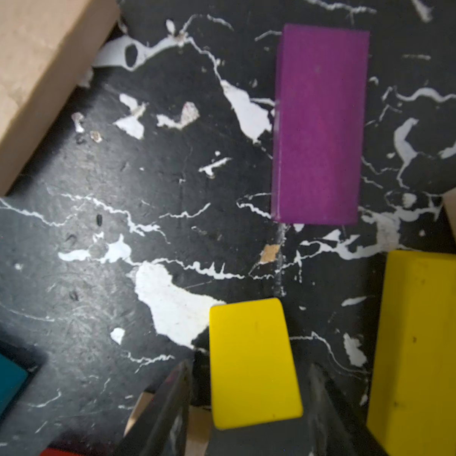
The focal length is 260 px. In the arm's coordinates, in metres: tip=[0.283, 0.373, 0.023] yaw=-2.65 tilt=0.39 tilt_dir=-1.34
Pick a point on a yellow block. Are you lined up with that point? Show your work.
Yellow block: at (253, 344)
Going straight down, the gripper lands at: (251, 376)
Offset right in the picture: about 0.000 m
Offset up in the picture: about 0.016 m
Picture right, in the arm's axes = (cos(yaw), sin(yaw)) = (cos(-2.65), sin(-2.65)) = (-0.882, -0.472)
Picture up, in the arm's axes = (-sin(yaw), cos(yaw)) = (0.472, -0.882)
Move = offset right * picture right + offset up * picture up = 0.000 * (-0.882, -0.472) + 0.016 * (0.472, -0.882) = (0.008, -0.014) m
Target = tip + move = (0.283, 0.373) + (0.008, -0.014) = (0.291, 0.359) m
Length of the move = sqrt(0.008^2 + (-0.014)^2) = 0.016 m
Lined up (within 0.02 m)? 0.016 < 0.02, so yes
